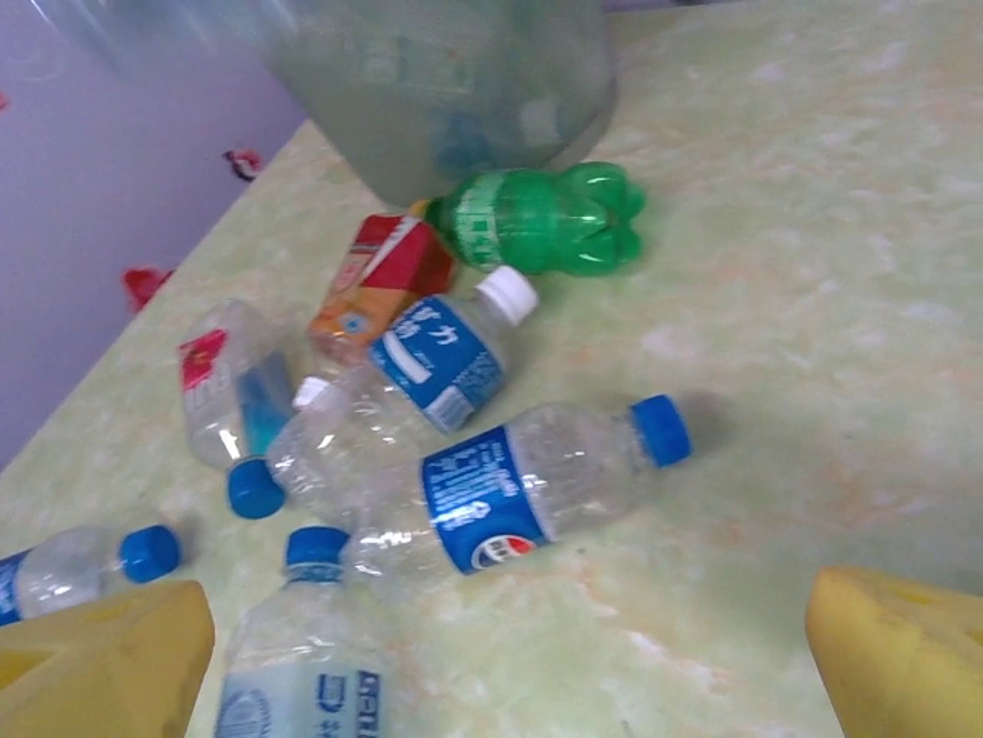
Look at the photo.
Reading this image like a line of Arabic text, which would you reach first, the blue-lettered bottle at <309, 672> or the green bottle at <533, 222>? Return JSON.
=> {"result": "the green bottle"}
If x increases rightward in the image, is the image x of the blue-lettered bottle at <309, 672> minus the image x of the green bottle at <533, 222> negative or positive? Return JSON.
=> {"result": "negative"}
